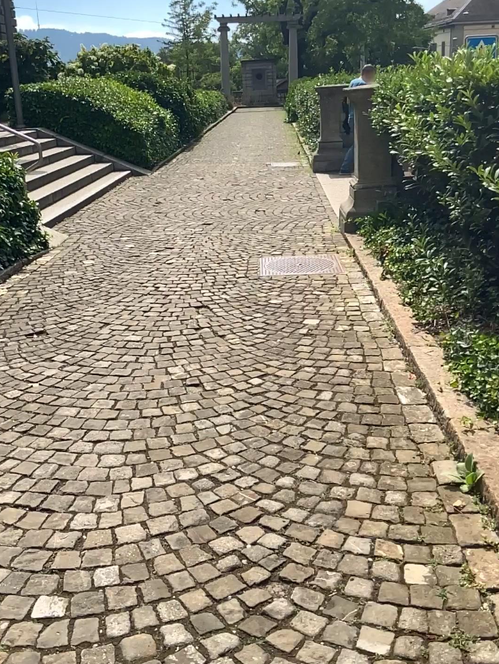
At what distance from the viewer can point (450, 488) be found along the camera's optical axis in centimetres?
273

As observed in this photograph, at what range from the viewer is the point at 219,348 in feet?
14.0

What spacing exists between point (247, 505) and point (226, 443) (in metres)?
0.52

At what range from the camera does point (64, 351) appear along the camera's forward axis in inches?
173

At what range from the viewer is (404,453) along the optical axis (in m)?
3.02

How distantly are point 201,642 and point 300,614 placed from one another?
29 centimetres

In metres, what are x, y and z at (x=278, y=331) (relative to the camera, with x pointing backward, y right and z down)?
(-4.52, 0.18, 0.00)

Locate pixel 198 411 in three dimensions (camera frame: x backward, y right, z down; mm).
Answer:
(-3469, -240, 371)

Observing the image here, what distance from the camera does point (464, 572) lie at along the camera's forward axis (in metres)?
2.27

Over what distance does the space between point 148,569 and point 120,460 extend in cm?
76

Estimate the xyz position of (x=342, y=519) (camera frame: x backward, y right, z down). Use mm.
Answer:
(-2574, 314, 644)

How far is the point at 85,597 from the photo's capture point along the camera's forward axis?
86.4 inches

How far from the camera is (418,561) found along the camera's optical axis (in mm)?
2330

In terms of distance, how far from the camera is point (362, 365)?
155 inches

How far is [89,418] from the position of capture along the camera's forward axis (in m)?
3.42
